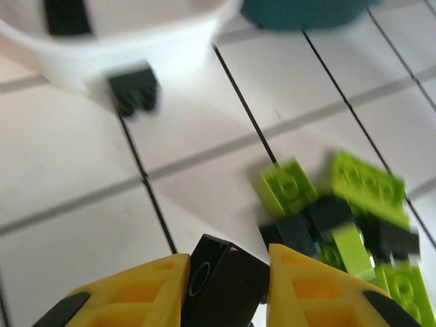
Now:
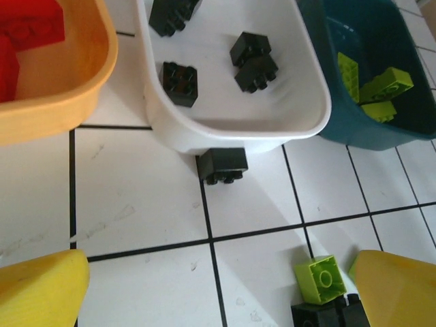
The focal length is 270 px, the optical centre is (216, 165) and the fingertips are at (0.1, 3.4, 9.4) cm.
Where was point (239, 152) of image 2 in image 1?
[141, 65]
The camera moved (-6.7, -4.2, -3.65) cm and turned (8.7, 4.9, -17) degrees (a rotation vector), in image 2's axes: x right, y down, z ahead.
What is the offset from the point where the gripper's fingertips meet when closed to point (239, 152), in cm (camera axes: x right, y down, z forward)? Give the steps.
Same point in image 1: (141, 65)
Lens distortion: small
With the camera's turn undone = (141, 65) rotated by (-8.7, -4.9, 17) degrees = (146, 87)
Disparity in x = 146 − 239 = -93 px
Pixels from centre = 146 − 216 = -70 px
Depth = (focal length × move right − pixels from centre × move ahead) ÷ disparity = (270 × (-6.7) − (-70) × (-3.65)) ÷ (-93) = (-1809 − 255.5) ÷ (-93) = -2064.5 ÷ (-93) = 22.2 cm
Right of the camera = (x − centre x) × depth ÷ focal length = (239 − 216) × 22.2 ÷ 270 = 1.9 cm
Down from the camera = (y − centre y) × depth ÷ focal length = (152 − 165) × 22.2 ÷ 270 = -1.1 cm
Offset = (right, down, depth) − fingertips = (1.9, -1.1, 22.2) − (0.1, 3.4, 9.4) = (1.8, -4.5, 12.8) cm
If I closed now, would that point be between the fingertips? no
